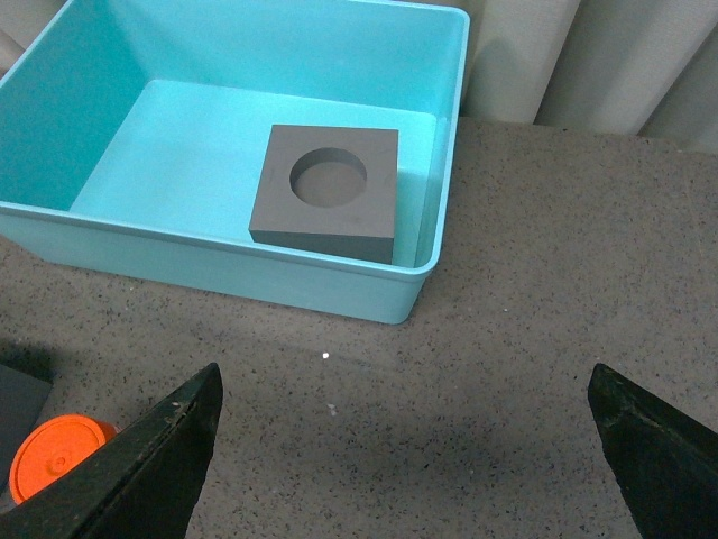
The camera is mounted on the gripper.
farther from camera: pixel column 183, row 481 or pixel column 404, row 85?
Pixel column 404, row 85.

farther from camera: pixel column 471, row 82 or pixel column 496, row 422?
Pixel column 471, row 82.

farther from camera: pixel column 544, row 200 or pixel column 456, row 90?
Pixel column 544, row 200.

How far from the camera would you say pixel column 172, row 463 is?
77 mm.

